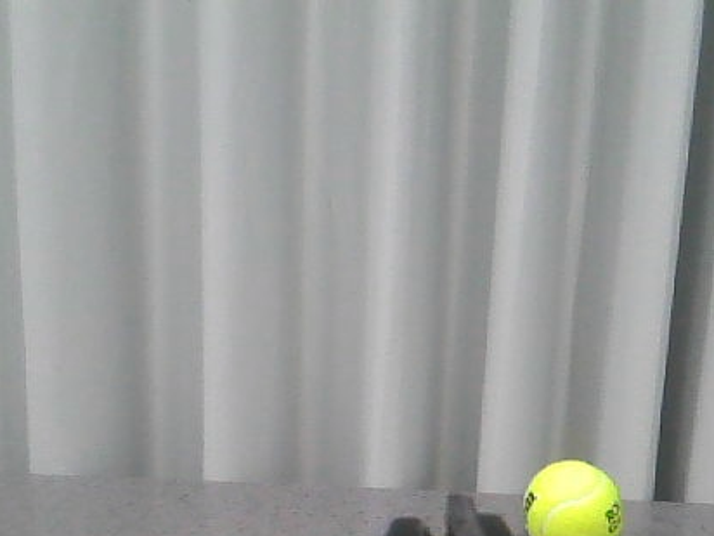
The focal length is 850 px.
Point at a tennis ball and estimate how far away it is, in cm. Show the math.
Location: (572, 502)
Edges: (525, 518), (621, 503)
Apparent span = sqrt((621 - 525)**2 + (518 - 503)**2) = 97 px
Real span ~ 6.5 cm
Distance from the camera = focal length * real span / apparent span = 850 * 6.5 / 97 = 57.0 cm
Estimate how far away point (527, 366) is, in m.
0.686
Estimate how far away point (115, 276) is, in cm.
68.7
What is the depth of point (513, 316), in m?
0.670
